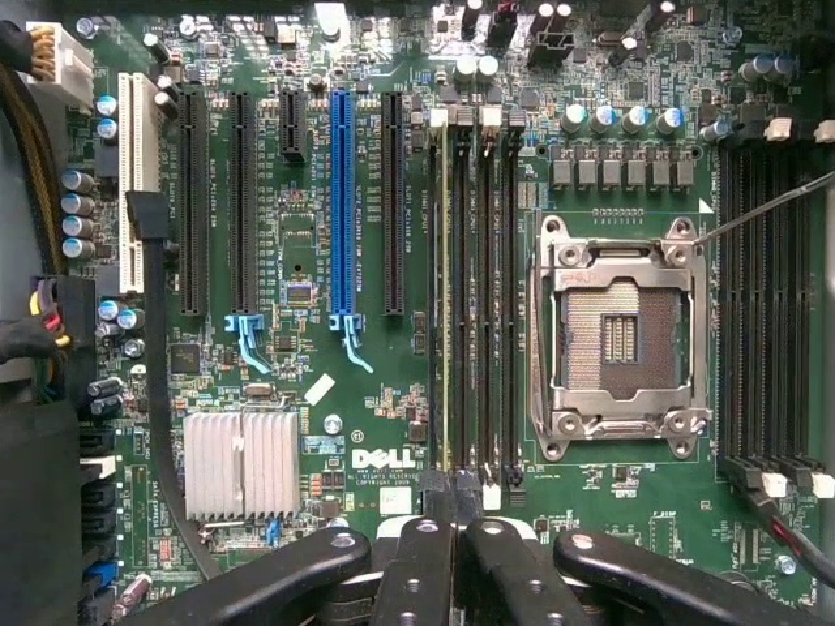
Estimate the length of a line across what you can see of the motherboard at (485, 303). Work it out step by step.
Real size ≈ 30.6 cm
Endpoints: (98, 303), (819, 303)
Apparent size = 819 - 98 = 721 px
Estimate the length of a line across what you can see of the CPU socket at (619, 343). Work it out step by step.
Real size ≈ 8.3 cm
Endpoints: (618, 241), (620, 439)
Apparent size = sqrt((620 - 618)^2 + (439 - 241)^2) = 198 px
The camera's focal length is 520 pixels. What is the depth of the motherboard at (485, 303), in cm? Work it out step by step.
Depth = focal length * real size / apparent size = 520 * 30.6 / 721 = 22.1 cm
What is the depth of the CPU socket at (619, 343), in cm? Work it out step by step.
Depth = focal length * real size / apparent size = 520 * 8.3 / 198 = 21.8 cm
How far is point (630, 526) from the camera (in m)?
0.221
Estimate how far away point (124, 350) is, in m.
0.214
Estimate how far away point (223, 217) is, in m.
0.215
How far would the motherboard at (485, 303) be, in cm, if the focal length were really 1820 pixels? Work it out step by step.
Depth = focal length * real size / apparent size = 1820 * 30.6 / 721 = 77.2 cm
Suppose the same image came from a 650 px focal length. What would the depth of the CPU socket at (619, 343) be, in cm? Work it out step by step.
Depth = focal length * real size / apparent size = 650 * 8.3 / 198 = 27.2 cm
